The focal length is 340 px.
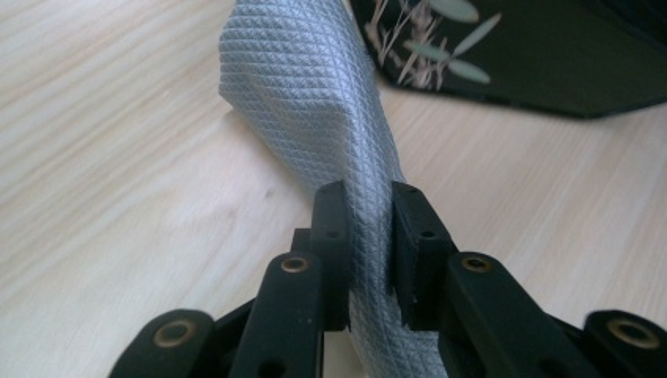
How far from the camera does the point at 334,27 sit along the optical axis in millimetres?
84

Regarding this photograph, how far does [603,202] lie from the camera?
15.5 cm

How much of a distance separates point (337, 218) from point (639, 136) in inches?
7.10

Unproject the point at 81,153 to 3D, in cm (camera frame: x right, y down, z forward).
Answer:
(-8.9, -1.3, 11.9)

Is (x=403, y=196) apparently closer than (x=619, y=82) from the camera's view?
Yes

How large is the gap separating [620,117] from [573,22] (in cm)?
8.3

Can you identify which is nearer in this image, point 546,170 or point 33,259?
point 33,259

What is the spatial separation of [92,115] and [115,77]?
0.057 ft

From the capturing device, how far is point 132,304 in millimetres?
109

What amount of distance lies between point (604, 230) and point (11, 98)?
242 millimetres

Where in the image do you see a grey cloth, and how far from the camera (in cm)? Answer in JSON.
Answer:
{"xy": [315, 103], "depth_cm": 8.6}

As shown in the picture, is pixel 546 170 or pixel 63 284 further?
pixel 546 170

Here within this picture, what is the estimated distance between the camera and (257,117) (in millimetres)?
102

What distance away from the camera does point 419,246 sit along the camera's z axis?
0.07 m

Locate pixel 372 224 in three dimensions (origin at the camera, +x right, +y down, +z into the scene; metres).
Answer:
(0.010, 0.009, 0.087)

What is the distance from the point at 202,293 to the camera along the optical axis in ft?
0.37

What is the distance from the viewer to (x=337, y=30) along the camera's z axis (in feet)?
0.28

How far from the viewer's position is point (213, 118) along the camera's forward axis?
5.17 inches
